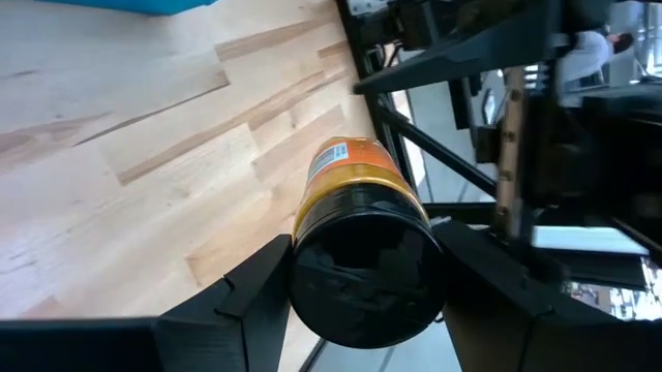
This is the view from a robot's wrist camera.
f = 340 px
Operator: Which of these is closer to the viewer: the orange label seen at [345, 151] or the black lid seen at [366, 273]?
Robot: the black lid
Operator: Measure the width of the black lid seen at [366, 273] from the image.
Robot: 3.8 cm
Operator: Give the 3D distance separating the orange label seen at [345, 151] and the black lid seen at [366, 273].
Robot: 5.7 cm
